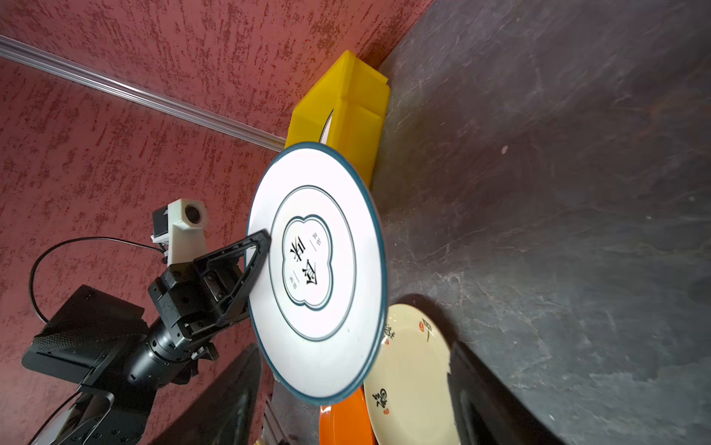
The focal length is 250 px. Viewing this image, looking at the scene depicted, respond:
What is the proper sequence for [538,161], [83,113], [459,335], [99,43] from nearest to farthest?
1. [538,161]
2. [459,335]
3. [99,43]
4. [83,113]

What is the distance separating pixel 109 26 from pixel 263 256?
0.639 m

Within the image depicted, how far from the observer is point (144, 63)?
1.979 ft

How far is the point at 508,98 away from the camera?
0.246 metres

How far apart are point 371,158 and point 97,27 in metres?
0.634

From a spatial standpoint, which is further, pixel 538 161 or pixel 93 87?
pixel 93 87

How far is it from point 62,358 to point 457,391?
33.8 centimetres

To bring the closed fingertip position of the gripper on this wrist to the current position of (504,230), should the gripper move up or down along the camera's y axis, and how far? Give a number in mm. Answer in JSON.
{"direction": "up", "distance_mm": 39}

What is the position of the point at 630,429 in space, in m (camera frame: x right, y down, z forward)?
(0.158, 0.113, 0.141)

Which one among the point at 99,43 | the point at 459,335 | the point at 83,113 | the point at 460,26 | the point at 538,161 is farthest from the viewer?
the point at 83,113

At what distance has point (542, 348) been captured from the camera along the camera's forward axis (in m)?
0.183

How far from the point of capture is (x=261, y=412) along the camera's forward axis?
0.707m

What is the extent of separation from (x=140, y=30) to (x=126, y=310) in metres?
0.560

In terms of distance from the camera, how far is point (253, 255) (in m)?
0.244

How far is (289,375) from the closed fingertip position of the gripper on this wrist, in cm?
13.2

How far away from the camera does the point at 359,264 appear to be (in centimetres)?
15.5

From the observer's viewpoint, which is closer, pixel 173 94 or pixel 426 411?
pixel 426 411

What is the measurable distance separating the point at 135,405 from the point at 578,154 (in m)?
0.451

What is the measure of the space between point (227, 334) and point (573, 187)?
2.622 feet

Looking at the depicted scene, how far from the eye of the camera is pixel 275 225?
233 mm

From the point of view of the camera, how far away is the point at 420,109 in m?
0.365

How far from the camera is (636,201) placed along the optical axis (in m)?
0.156

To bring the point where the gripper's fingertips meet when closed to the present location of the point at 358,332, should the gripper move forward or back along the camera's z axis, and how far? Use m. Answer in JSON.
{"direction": "forward", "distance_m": 0.059}

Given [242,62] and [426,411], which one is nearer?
[426,411]

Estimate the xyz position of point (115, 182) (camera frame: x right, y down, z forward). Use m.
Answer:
(-0.606, -0.081, 0.642)

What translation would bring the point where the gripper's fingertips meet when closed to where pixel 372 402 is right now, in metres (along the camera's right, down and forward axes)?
(0.028, 0.166, 0.216)

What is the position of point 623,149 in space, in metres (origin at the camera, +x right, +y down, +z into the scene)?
(0.182, -0.042, 0.167)
